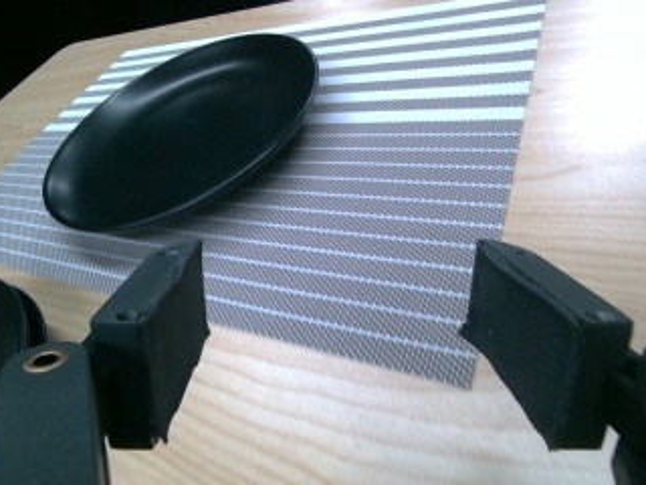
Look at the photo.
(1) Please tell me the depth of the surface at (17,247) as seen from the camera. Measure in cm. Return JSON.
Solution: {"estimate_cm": 31.3}
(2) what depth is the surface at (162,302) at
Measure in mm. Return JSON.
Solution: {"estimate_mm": 74}
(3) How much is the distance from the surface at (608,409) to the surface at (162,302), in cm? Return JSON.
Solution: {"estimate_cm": 7.4}
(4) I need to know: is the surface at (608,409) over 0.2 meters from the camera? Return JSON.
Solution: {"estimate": false}
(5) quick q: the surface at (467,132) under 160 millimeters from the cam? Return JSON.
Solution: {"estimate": false}
